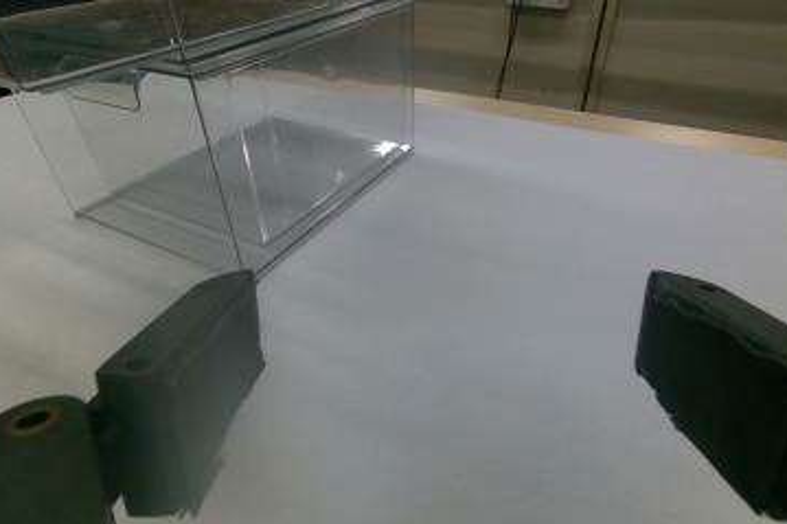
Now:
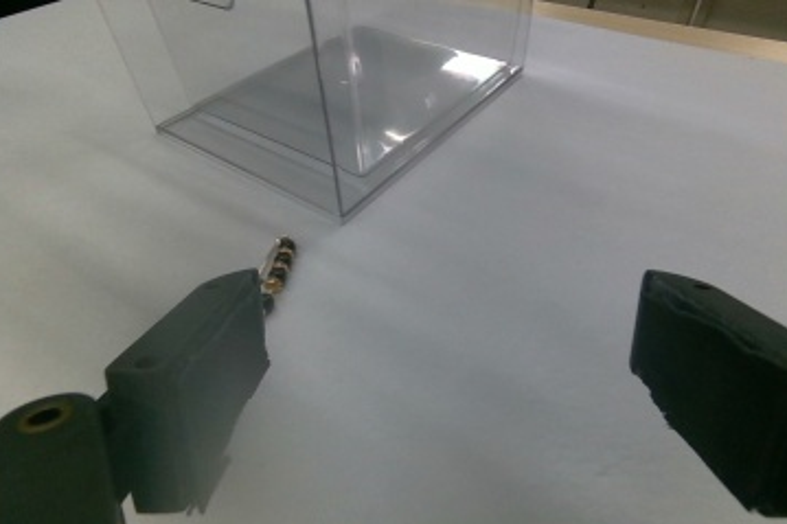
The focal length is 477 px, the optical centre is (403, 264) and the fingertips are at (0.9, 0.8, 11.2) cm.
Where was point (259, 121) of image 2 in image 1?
[175, 203]
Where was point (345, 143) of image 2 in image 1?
[248, 218]
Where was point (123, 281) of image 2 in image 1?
[36, 353]
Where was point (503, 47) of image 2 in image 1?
[393, 129]
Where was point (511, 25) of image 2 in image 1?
[399, 110]
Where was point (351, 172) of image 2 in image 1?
[254, 242]
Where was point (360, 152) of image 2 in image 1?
[263, 225]
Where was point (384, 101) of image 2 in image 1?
[286, 180]
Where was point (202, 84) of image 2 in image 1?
[121, 173]
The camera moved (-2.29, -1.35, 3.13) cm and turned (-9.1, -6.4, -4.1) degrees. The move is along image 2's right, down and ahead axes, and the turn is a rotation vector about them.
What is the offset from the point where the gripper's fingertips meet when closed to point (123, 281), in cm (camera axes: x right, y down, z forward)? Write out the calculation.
In image 1: (36, 353)
Lens distortion: small
Corrected for the turn = (36, 353) rotated by (9.1, 6.4, 4.1) degrees = (116, 250)
Disparity in y = 250 − 281 = -31 px
Pixels from centre = 250 − 264 = -14 px
Depth = (focal length × move down − pixels from centre × move ahead) / disparity = (477 × (-1.35) − (-14) × 3.13) / (-31) = (-643.95 − (-43.82)) / (-31) = -600.13 / (-31) = 19.4 cm
Right of the camera = (x − centre x) × depth / focal length = (123 − 403) × 19.4 / 477 = -11.4 cm
Down from the camera = (y − centre y) × depth / focal length = (281 − 264) × 19.4 / 477 = 0.7 cm
Offset = (right, down, depth) − fingertips = (-11.4, 0.7, 19.4) − (0.9, 0.8, 11.2) = (-12.3, -0.1, 8.2) cm
Between the fingers? no
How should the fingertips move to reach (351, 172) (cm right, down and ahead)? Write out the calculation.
In image 1: (254, 242)
Lens distortion: small
Corrected for the turn = (254, 242) rotated by (9.1, 6.4, 4.1) degrees = (313, 158)
Disparity in x = 313 − 351 = -38 px
Pixels from centre = 313 − 403 = -90 px
Depth = (focal length × move right − pixels from centre × move ahead) / disparity = (477 × (-2.29) − (-90) × 3.13) / (-38) = (-1092.33 − (-281.7)) / (-38) = -810.63 / (-38) = 21.3 cm
Right of the camera = (x − centre x) × depth / focal length = (351 − 403) × 21.3 / 477 = -2.3 cm
Down from the camera = (y − centre y) × depth / focal length = (172 − 264) × 21.3 / 477 = -4.1 cm
Offset = (right, down, depth) − fingertips = (-2.3, -4.1, 21.3) − (0.9, 0.8, 11.2) = (-3.2, -4.9, 10.1) cm
Between the fingers? no
